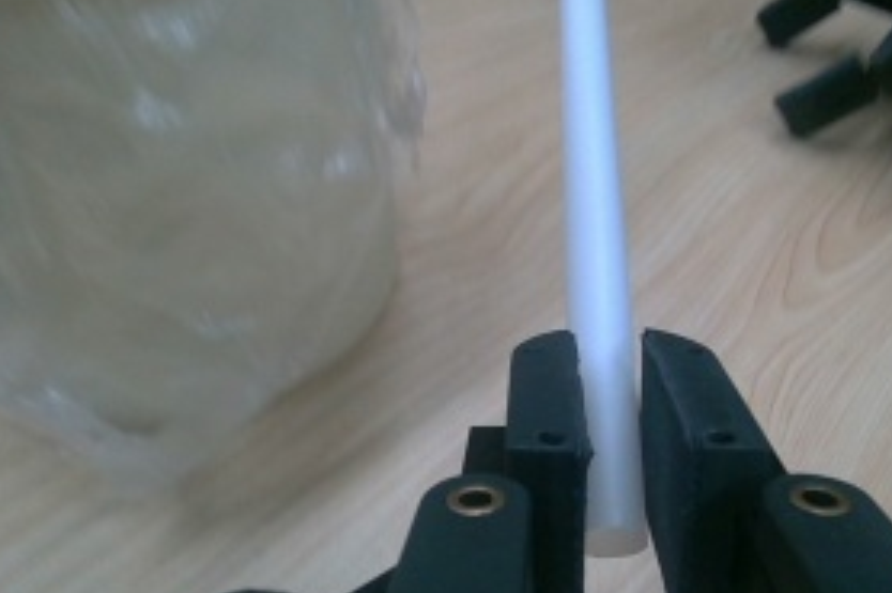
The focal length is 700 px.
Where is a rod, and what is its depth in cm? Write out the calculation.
Location: (598, 209)
Endpoints: (568, 264), (626, 260)
Size in pixels = √((626 - 568)² + (264 - 260)²) = 58 px
Physical size ≈ 1.0 cm
Distance = focal length · physical size / size in pixels = 700 · 1.0 / 58 = 12.1 cm
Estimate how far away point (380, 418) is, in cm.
20.6
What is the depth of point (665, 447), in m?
0.09
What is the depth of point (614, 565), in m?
0.18
